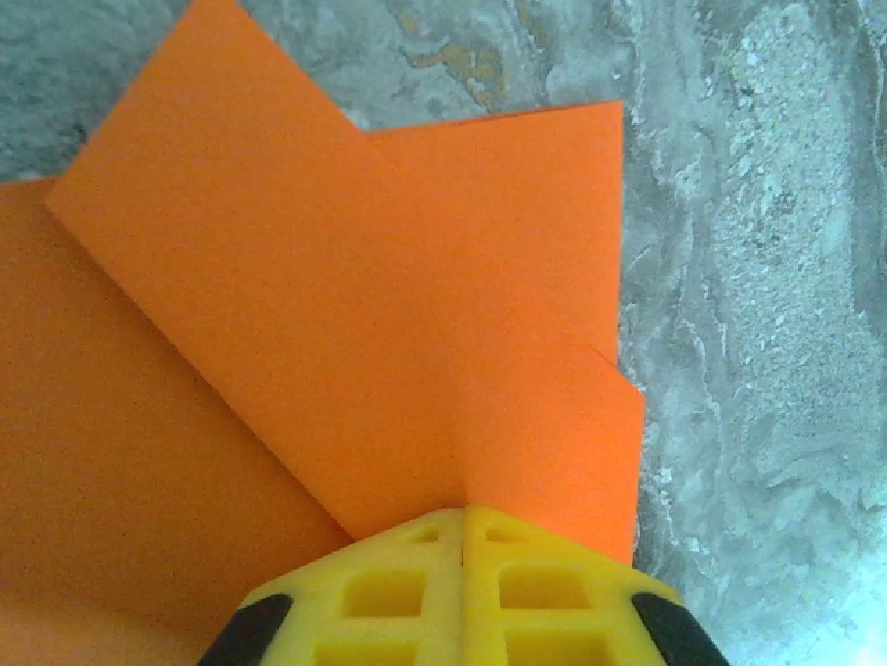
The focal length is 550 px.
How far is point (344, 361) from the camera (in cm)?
6.9
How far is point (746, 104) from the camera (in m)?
0.102
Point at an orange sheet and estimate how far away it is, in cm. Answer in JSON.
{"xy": [334, 287], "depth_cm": 6.5}
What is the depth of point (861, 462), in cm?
19.7
